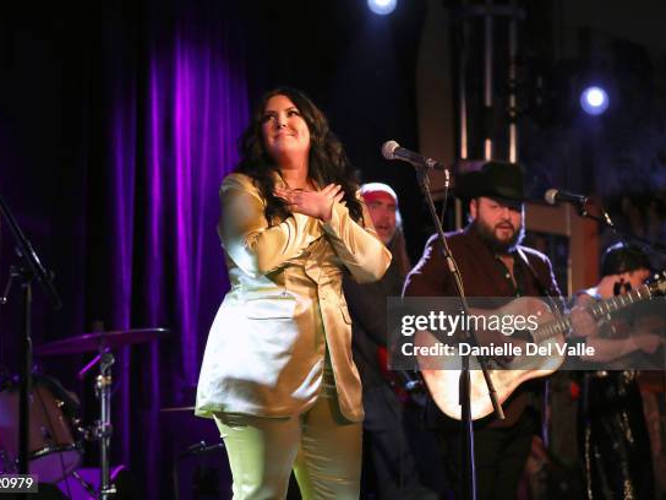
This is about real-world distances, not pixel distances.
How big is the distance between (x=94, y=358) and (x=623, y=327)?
99.1 inches

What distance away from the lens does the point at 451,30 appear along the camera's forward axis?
6578 millimetres

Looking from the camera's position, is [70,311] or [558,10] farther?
[558,10]

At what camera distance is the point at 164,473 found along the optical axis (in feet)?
16.0

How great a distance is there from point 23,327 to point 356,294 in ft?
5.92

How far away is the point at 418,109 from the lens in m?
6.43

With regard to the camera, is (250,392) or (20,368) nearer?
(250,392)

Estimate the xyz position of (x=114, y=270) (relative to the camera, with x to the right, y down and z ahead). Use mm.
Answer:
(-1064, 98, 4665)

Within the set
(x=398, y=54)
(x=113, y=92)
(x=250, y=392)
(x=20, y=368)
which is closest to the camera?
(x=250, y=392)

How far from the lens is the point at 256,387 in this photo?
263 cm

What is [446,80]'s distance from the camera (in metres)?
6.61

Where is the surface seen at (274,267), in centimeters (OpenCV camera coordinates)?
(-16, 5, 266)

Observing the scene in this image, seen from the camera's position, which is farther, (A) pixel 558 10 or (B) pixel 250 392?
(A) pixel 558 10

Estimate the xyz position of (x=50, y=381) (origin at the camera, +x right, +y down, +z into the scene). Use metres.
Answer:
(-1.25, 0.58, 4.24)

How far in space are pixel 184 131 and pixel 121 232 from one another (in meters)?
0.69

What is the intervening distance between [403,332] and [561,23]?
12.0 ft

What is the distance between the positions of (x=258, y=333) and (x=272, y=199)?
0.40m

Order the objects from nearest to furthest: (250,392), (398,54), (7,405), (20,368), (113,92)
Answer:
1. (250,392)
2. (20,368)
3. (7,405)
4. (113,92)
5. (398,54)

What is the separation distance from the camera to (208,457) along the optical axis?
15.6 ft

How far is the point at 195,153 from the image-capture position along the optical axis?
510 centimetres

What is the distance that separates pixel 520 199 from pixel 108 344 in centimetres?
197

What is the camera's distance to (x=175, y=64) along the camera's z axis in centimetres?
503

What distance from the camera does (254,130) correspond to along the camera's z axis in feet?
9.80
